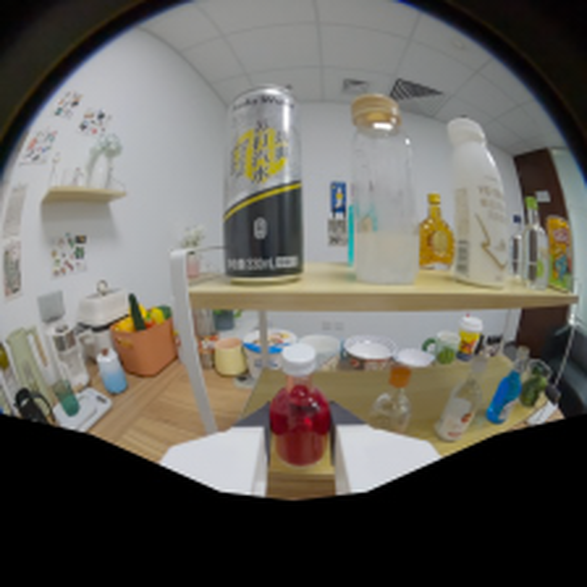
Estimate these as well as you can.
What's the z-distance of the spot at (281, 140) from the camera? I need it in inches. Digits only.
4.8
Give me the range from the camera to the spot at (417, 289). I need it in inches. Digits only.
4.9
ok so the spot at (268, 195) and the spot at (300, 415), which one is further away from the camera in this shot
spot at (268, 195)
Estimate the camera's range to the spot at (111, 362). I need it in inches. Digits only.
16.9
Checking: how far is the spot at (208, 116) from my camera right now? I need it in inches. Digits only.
52.1
